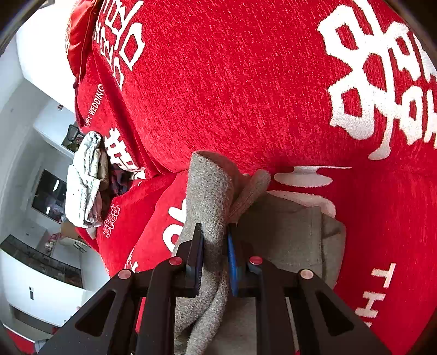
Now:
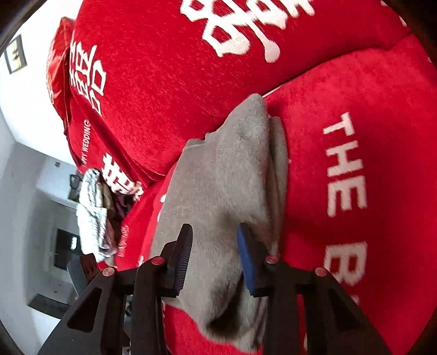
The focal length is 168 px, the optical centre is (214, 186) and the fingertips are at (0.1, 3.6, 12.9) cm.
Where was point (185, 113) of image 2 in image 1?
[240, 150]
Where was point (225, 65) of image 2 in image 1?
[328, 137]
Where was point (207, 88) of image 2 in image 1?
[288, 144]
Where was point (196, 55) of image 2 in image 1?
[303, 103]
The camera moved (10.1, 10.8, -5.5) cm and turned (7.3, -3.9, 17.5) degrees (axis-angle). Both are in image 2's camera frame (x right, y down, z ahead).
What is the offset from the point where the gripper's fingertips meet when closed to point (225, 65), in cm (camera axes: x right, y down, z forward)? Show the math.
In image 1: (328, 137)
Lens distortion: too large to triangulate
Depth by eye ≈ 20.5 cm
Right of the camera ≈ 1.7 cm
Down from the camera ≈ -18.1 cm
Offset = (right, down, depth) - fingertips = (1.7, -18.1, 20.5) - (0.1, 3.6, 12.9) = (1.6, -21.7, 7.6) cm
Would closing now pinch that exact spot? no
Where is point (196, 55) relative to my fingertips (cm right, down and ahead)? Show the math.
In image 1: (303, 103)
Lens distortion: too large to triangulate
Depth by eye ≈ 19.9 cm
Right of the camera ≈ -2.8 cm
Down from the camera ≈ -19.9 cm
Offset = (right, down, depth) - fingertips = (-2.8, -19.9, 19.9) - (0.1, 3.6, 12.9) = (-2.9, -23.5, 7.0) cm
Would closing now pinch that exact spot? no
